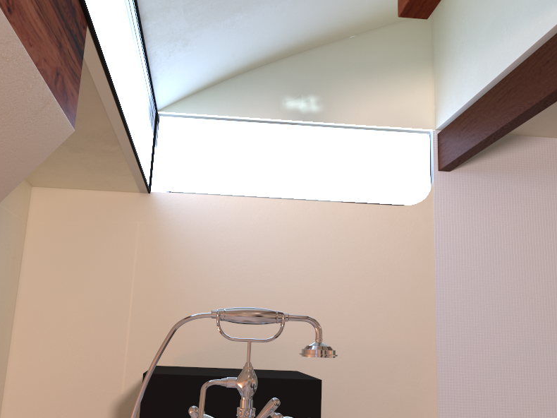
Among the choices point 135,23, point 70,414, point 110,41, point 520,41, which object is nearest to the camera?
point 110,41

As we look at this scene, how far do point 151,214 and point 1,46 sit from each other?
3.05 m

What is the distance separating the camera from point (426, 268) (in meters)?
4.43

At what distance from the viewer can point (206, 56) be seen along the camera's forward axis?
405 cm

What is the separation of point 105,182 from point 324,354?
3.16 meters

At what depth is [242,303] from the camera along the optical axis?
4217 mm

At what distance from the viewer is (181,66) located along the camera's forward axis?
3996mm

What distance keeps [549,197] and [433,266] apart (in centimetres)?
105

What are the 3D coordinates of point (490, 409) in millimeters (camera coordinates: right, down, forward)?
(1434, 1361, 4280)

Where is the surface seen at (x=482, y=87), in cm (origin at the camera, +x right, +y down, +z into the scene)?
(126, -75, 394)

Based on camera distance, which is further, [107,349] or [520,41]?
[107,349]

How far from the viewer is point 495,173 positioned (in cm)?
467

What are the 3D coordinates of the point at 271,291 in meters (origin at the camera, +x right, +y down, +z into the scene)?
(-0.05, 0.56, 4.26)

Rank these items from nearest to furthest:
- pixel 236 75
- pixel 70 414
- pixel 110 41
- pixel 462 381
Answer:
pixel 110 41 → pixel 70 414 → pixel 462 381 → pixel 236 75

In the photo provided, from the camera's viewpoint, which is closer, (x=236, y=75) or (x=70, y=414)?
(x=70, y=414)

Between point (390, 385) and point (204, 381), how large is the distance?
169 cm

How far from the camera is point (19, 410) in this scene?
391 centimetres

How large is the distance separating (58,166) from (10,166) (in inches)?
82.4

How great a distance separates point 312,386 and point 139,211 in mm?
1853

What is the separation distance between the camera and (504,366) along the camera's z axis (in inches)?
171

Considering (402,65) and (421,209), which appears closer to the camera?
(421,209)

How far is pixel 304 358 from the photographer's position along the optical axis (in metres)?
4.20

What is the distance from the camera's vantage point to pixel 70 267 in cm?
413
